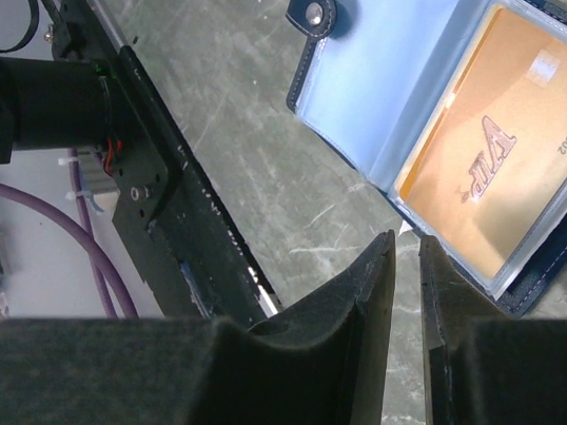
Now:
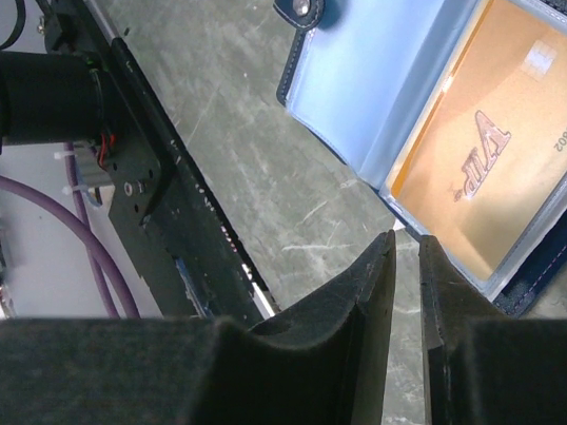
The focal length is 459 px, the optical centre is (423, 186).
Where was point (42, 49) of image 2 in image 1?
[49, 56]
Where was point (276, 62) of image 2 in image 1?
[286, 70]
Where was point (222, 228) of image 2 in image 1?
[229, 232]
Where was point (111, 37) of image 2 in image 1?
[119, 45]
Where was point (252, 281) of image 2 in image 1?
[258, 283]
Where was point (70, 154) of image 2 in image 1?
[73, 160]
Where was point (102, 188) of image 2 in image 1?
[103, 195]
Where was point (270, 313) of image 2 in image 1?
[273, 314]
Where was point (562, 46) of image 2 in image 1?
[565, 56]
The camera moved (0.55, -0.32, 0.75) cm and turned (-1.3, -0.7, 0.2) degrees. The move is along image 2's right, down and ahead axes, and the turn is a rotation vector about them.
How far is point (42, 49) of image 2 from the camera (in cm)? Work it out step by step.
Match in image 1: (49, 56)
Lens distortion: small
Corrected for the turn = (49, 56) rotated by (1.3, 0.7, -0.2) degrees = (55, 47)
Disparity in x = 55 − 42 = 13 px
Pixels from centre = 55 − 423 = -368 px
Depth = (focal length × move right − pixels from centre × move ahead) ÷ disparity = (459 × 0.55 − (-368) × 0.75) ÷ 13 = (252.45 − (-276)) ÷ 13 = 528.45 ÷ 13 = 40.7 cm
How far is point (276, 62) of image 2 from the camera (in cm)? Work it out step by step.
Match in image 1: (286, 70)
Lens distortion: small
Corrected for the turn = (286, 70) rotated by (1.3, 0.7, -0.2) degrees = (291, 60)
Disparity in x = 291 − 276 = 15 px
Pixels from centre = 291 − 423 = -132 px
Depth = (focal length × move right − pixels from centre × move ahead) ÷ disparity = (459 × 0.55 − (-132) × 0.75) ÷ 15 = (252.45 − (-99)) ÷ 15 = 351.45 ÷ 15 = 23.4 cm
